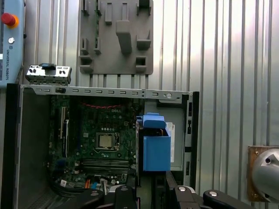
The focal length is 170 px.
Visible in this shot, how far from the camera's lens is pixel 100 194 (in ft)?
0.334

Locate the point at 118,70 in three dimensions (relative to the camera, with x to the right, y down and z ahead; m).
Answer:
(-0.059, -0.103, 0.486)

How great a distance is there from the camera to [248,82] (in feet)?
1.636

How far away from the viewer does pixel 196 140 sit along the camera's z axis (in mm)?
321

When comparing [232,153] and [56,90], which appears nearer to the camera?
[56,90]

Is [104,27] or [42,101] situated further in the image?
[104,27]

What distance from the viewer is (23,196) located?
0.349 metres

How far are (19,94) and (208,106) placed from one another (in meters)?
0.461

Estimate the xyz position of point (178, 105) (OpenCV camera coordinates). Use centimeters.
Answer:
(7.4, -0.3, 33.3)

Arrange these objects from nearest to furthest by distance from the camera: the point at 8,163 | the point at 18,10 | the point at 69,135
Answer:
the point at 8,163, the point at 69,135, the point at 18,10

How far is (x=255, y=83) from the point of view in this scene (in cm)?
49.9

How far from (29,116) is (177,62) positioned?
15.56 inches

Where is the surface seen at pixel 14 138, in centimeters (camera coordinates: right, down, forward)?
(-23.2, 5.9, 31.6)

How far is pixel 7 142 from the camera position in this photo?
0.315 m

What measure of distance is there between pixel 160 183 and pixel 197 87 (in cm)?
41.0

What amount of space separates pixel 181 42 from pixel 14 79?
1.531ft

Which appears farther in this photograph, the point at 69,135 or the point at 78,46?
the point at 78,46

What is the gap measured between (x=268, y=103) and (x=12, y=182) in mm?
656

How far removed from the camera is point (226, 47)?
1.638 ft

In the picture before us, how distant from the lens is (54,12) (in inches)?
19.32

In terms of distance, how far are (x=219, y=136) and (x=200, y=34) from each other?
30.3cm

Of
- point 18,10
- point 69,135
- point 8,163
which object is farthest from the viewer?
point 18,10

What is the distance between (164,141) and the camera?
127 mm
